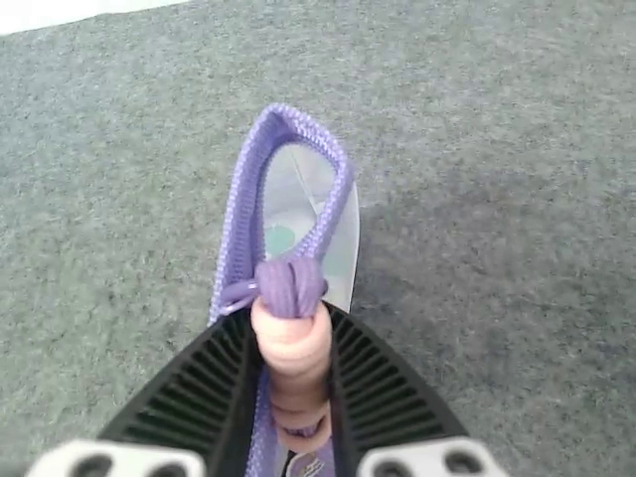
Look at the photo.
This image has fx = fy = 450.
1. Pixel 120,81 — depth? Measure in inches. No need to be exact. Answer in a sentence.
The distance from the camera to pixel 120,81 comes out to 16in.
2. Guess how far pixel 579,362 is from the lens. Measure in inches. No need to be exact. Answer in a sentence.
From the lens, pixel 579,362 is about 10in away.
3. Please tell me the depth of pixel 413,353 as seen from the camera. Measure in inches. No need to be exact. Answer in a sentence.
In this image, the depth of pixel 413,353 is roughly 11in.
4. Guess how far pixel 420,415 is from the lens. Measure in inches. No need to be exact. Answer in a sentence.
From the lens, pixel 420,415 is about 3in away.
